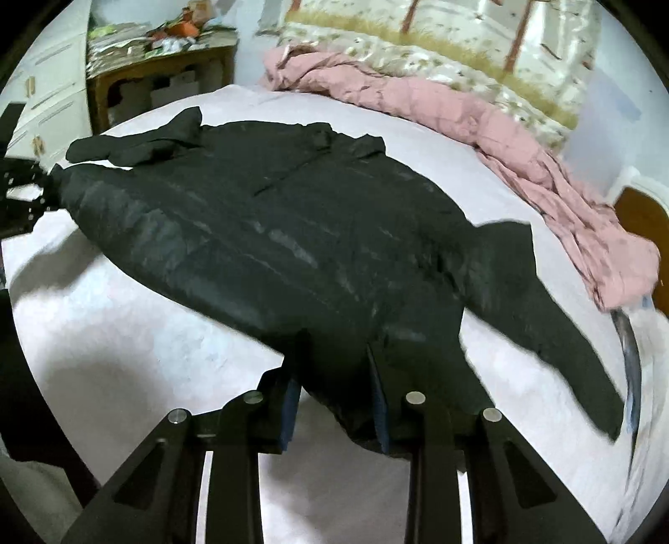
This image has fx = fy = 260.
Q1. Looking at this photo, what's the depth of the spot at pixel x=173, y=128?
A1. ~398 millimeters

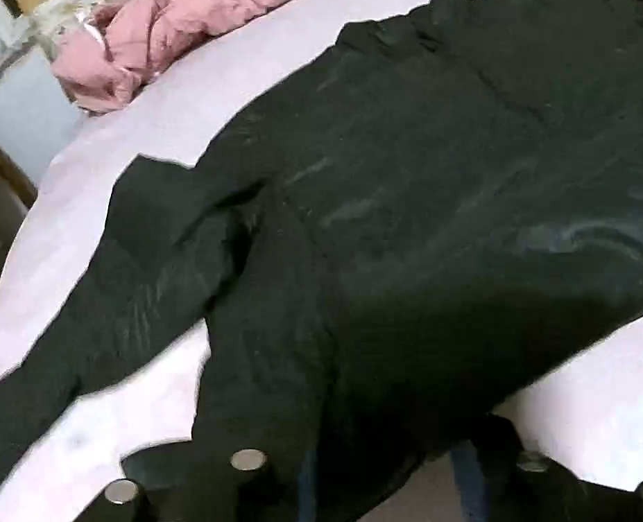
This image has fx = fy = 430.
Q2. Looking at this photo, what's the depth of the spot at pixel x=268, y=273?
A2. ~270 millimeters

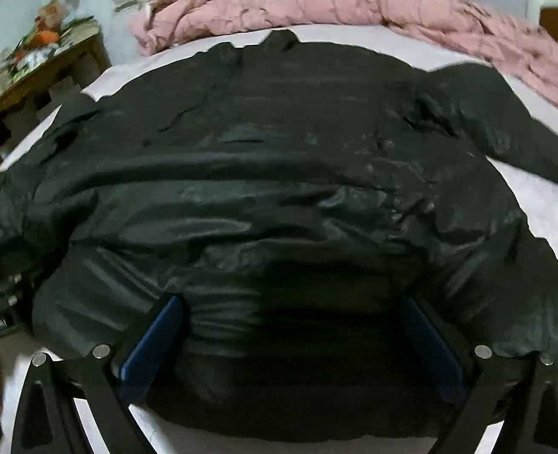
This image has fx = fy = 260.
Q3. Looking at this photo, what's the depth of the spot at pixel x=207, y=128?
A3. ~215 millimeters

